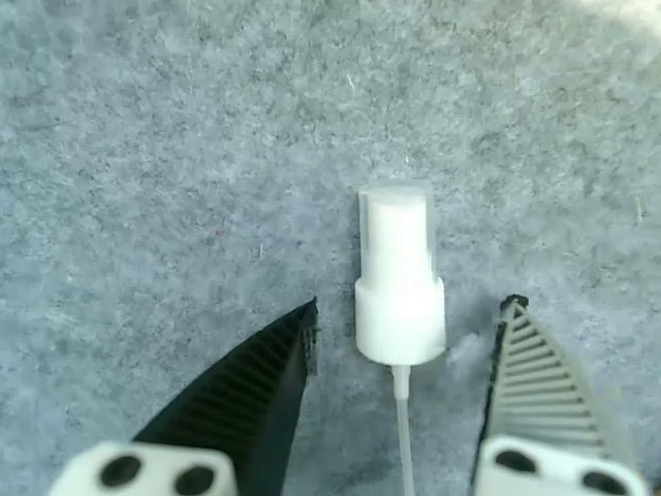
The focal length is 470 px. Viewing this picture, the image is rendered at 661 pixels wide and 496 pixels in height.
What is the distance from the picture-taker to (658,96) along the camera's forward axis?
106 mm

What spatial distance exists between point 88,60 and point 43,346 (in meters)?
0.083

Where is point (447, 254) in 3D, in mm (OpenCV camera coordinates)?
(31, 2, 121)

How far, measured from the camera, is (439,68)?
0.106m

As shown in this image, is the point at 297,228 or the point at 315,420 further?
the point at 315,420

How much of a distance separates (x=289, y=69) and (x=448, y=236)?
0.056 m

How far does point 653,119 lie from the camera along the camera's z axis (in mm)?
107

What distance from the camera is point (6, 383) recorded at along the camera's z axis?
14.4 cm

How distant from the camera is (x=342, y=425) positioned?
14.2 centimetres

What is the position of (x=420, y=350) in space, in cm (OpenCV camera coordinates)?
(2.3, 2.6, 11.8)

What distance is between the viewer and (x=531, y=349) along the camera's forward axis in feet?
0.334

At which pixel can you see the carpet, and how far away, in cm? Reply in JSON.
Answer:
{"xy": [155, 155], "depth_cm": 11.7}

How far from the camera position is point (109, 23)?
107mm

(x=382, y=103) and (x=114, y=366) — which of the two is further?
(x=114, y=366)

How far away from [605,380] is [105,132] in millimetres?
149

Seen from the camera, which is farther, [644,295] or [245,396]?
[644,295]

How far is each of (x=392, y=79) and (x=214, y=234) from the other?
5.9 centimetres

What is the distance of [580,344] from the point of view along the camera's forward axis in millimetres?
128
